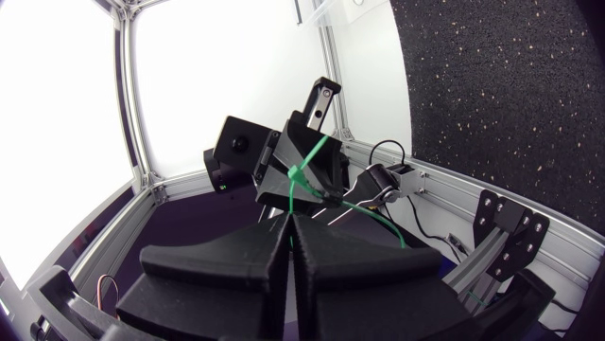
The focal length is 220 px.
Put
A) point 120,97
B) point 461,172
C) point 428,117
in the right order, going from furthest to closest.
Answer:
point 120,97 → point 428,117 → point 461,172

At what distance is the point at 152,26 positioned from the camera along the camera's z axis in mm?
550

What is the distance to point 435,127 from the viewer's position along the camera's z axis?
0.386 meters

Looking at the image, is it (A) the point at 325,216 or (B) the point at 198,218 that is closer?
(A) the point at 325,216

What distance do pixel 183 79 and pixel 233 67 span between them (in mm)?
179

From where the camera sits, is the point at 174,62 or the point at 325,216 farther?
the point at 174,62

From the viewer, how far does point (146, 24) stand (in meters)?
0.537

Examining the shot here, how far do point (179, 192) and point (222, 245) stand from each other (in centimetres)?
74.0

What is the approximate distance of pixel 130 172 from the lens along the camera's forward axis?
57.4 cm

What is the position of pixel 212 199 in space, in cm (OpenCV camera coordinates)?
(-113.6, 55.2, 281.9)

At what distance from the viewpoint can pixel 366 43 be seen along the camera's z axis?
21.43 inches

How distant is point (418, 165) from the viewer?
43.6 cm

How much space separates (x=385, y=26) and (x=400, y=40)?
0.260 feet

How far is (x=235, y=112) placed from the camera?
28.29 inches

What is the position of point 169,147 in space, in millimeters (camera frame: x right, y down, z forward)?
(-441, -44, 675)

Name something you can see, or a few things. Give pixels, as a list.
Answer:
- tie (307, 159)

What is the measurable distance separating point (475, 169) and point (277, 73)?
67.3 cm

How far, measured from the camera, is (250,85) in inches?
28.02
